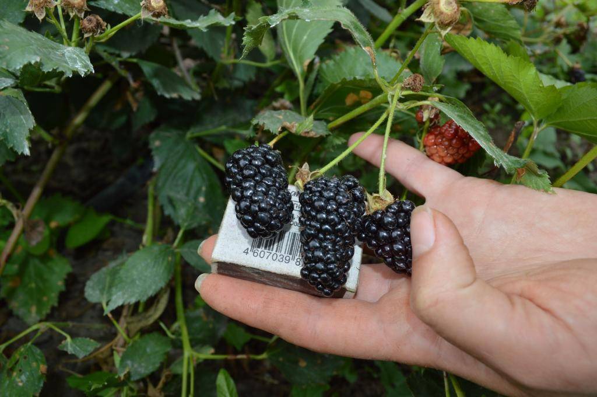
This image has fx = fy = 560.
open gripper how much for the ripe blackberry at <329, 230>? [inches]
0.7 in
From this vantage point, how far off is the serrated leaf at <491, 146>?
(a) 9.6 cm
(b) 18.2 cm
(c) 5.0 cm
(b) 18.2 cm
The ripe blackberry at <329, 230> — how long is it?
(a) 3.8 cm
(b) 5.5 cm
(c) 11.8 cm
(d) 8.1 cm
(a) 3.8 cm
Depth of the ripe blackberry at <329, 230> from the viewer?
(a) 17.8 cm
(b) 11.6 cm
(a) 17.8 cm
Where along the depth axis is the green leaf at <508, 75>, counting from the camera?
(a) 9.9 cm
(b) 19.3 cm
(b) 19.3 cm
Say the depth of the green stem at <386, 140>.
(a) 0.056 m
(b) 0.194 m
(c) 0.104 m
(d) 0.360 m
(b) 0.194 m
